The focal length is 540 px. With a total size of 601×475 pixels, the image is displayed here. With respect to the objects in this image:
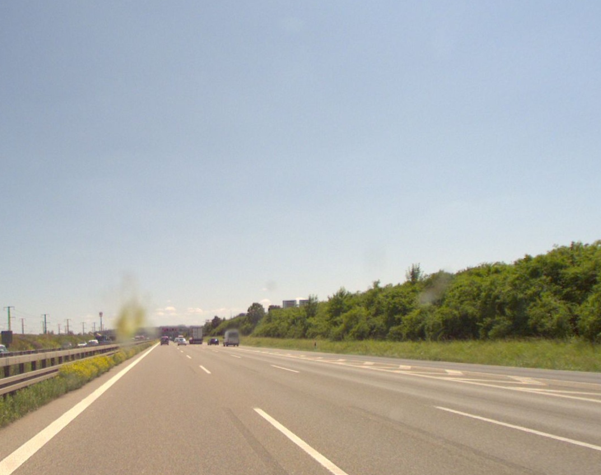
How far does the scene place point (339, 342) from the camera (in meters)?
60.2

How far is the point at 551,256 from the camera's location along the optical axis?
40.1 metres

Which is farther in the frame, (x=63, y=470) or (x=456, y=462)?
(x=456, y=462)

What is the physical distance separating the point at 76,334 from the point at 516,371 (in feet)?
57.5

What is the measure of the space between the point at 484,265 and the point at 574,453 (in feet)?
162

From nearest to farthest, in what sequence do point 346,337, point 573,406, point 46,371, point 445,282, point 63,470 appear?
point 63,470 → point 573,406 → point 46,371 → point 445,282 → point 346,337

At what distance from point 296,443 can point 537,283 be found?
110 ft

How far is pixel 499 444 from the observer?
7.89 m

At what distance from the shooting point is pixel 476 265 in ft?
171

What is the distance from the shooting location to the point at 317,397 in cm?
1312

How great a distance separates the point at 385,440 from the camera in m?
7.85

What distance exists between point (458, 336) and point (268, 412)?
122ft

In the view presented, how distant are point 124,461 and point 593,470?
5107 mm

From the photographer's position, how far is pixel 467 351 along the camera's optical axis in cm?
3665

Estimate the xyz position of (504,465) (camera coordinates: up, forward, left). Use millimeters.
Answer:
(-2541, 6548, -2206)

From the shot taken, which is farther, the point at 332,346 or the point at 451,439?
the point at 332,346

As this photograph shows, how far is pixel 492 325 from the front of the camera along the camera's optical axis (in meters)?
41.2

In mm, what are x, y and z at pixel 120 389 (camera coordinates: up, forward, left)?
(-4261, 14724, 5184)

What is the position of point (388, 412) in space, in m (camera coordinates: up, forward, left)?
(-3.27, 10.65, -1.57)

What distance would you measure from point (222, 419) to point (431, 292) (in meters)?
48.6

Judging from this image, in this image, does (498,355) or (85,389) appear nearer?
(85,389)

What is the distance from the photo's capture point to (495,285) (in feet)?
136

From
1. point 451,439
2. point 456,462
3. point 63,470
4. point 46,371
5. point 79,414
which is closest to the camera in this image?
point 63,470
